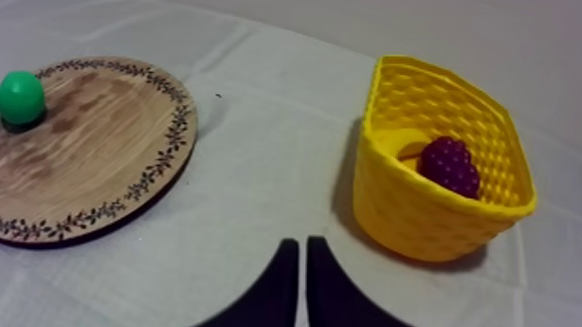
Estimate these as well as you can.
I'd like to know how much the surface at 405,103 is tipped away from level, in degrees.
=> 82
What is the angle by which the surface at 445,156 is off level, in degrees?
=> 29
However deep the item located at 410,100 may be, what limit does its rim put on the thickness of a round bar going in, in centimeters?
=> 21.9
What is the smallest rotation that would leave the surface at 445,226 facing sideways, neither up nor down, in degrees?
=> 8
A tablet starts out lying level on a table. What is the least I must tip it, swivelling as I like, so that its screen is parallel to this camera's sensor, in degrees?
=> 46
